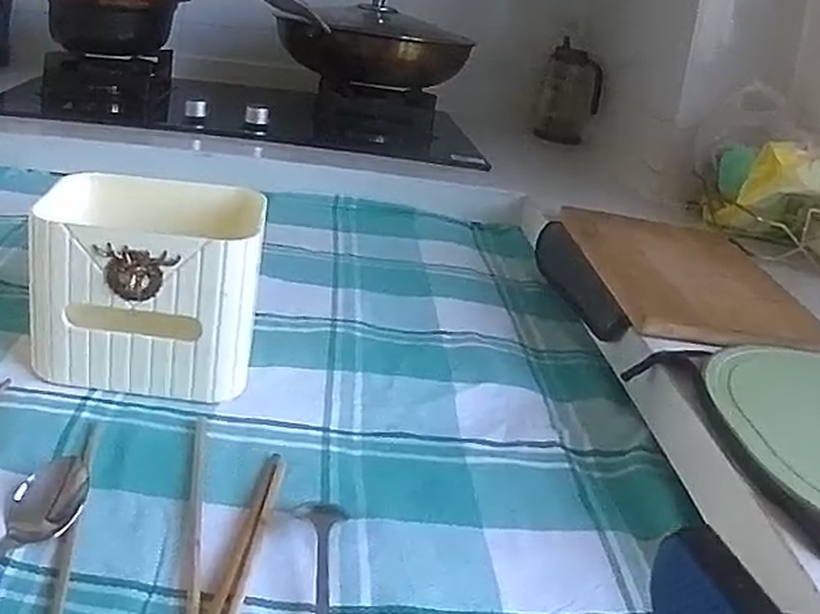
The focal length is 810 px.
**Question:** If the box @ column 144, row 272 were slid sideways to the farther side edge of the photo, which edge would it reach, left or right?
**Answer:** Right.

**Question:** Counting pixel columns from the left edge, does the box @ column 144, row 272 come after the middle column?
**Answer:** No.

